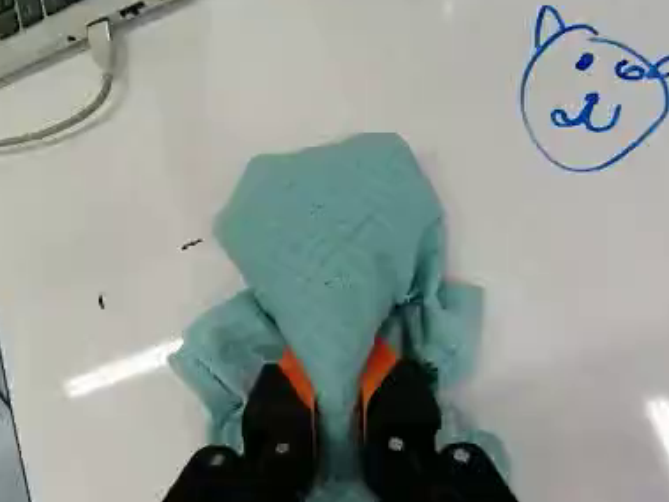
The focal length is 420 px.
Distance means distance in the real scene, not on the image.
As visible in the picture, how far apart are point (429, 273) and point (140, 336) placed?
6.38 inches

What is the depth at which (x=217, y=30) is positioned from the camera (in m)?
0.265

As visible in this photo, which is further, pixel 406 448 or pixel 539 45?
pixel 539 45

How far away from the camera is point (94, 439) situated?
0.224 metres

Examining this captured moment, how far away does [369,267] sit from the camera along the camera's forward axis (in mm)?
160

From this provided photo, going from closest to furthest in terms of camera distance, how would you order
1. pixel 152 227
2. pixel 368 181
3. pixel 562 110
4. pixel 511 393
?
1. pixel 368 181
2. pixel 511 393
3. pixel 562 110
4. pixel 152 227

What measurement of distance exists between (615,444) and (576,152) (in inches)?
5.60

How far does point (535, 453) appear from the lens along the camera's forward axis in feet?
0.623

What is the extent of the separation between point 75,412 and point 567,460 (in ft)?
0.837

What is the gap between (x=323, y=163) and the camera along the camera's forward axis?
17.7cm

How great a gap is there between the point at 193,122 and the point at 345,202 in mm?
134

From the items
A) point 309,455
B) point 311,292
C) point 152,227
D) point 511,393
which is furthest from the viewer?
point 152,227

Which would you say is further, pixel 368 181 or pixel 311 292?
pixel 368 181

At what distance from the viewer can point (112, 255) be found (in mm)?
245

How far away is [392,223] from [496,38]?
0.140 m

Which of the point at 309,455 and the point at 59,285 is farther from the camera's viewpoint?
the point at 59,285

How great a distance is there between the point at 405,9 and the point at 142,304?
0.224 meters

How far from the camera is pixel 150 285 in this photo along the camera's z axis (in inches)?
9.35

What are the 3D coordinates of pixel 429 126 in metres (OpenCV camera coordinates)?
(0.052, -0.067, 0.232)

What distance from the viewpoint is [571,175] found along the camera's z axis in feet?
0.703

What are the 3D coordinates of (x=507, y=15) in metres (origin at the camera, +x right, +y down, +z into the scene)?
(0.095, -0.129, 0.238)

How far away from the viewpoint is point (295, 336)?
14.6cm

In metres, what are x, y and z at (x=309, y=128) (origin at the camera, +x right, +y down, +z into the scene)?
(-0.014, -0.069, 0.242)
